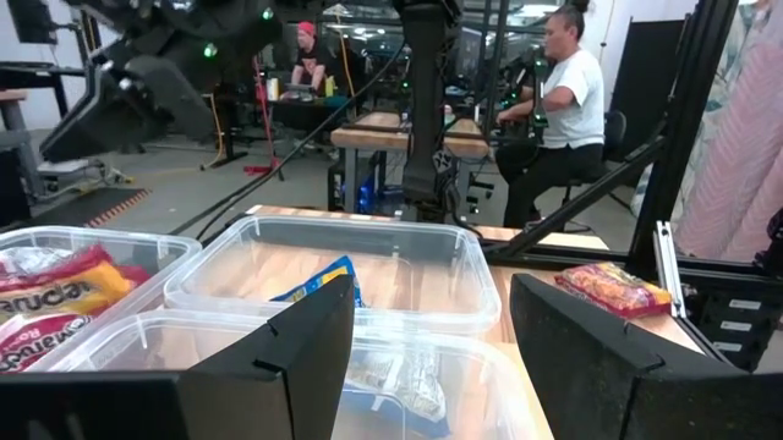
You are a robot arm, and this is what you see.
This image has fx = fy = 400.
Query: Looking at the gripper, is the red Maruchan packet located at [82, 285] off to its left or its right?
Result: Left.
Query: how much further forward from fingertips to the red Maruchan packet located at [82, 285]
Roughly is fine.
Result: 15 cm.
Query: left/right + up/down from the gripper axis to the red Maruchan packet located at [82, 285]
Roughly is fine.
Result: 23 cm left; 8 cm down.
